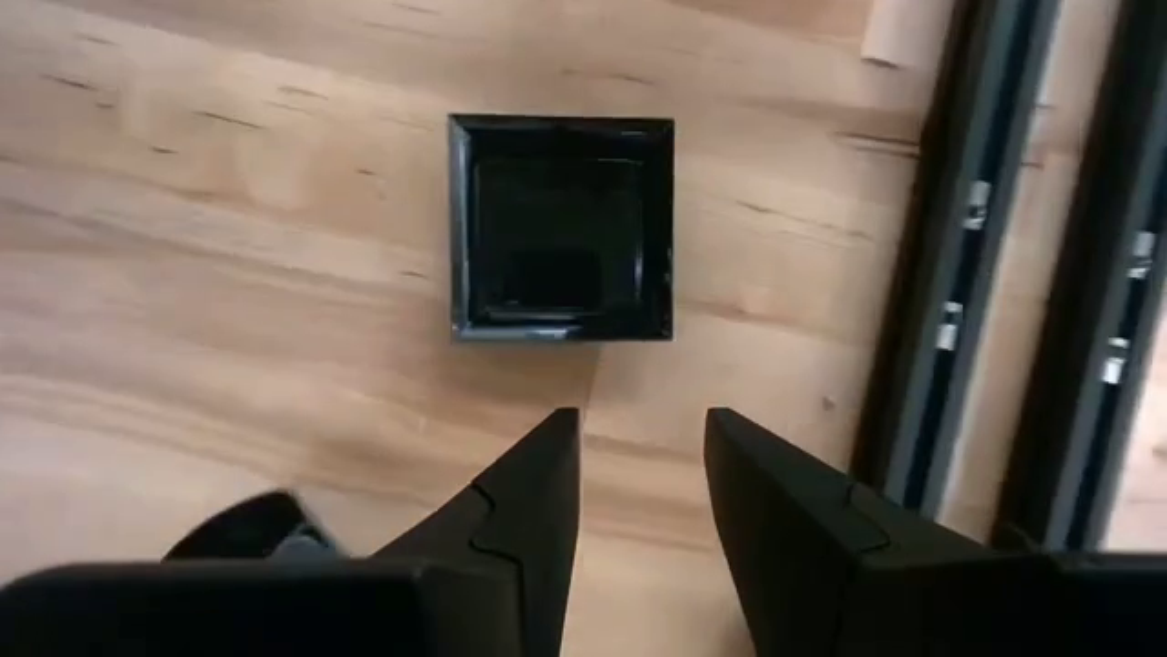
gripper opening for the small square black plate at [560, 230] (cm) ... 6.5
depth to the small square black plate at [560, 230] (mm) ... 177
